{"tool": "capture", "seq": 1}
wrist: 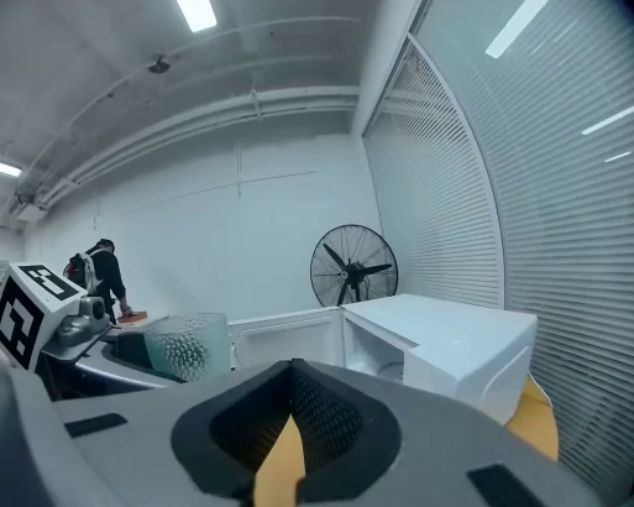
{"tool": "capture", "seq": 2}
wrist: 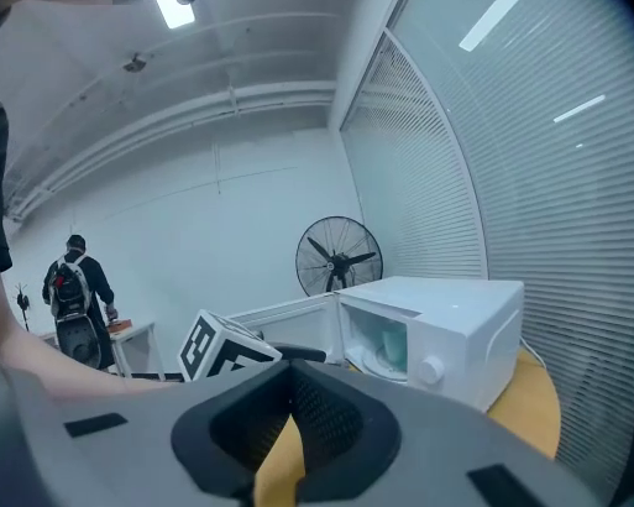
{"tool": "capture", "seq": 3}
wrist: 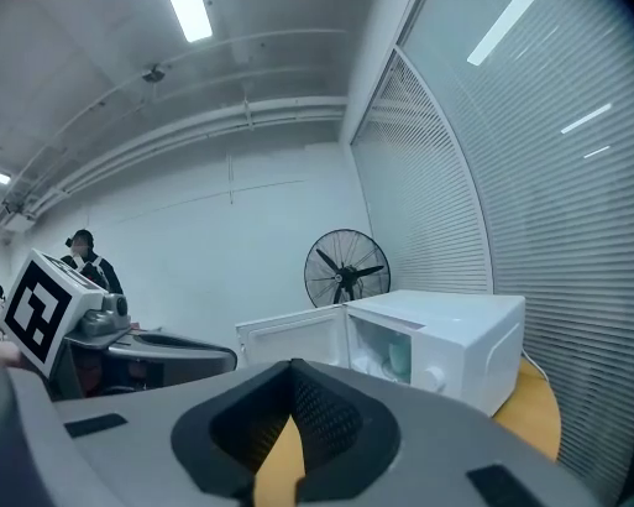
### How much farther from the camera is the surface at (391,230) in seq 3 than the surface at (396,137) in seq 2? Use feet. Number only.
1.2

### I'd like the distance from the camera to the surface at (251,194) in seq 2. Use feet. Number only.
5.8

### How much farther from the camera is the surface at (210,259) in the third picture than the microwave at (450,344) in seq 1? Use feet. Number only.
4.8

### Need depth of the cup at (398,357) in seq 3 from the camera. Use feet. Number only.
1.5

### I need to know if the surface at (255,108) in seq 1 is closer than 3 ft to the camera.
No

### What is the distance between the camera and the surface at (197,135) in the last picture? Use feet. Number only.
4.9

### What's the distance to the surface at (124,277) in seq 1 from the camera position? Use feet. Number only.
5.4

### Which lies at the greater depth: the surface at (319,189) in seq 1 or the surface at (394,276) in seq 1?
surface at (319,189) in seq 1

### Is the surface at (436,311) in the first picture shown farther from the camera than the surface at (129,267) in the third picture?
No

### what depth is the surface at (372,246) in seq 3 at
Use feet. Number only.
4.5

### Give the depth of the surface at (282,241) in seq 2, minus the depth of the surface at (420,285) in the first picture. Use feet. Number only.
2.0

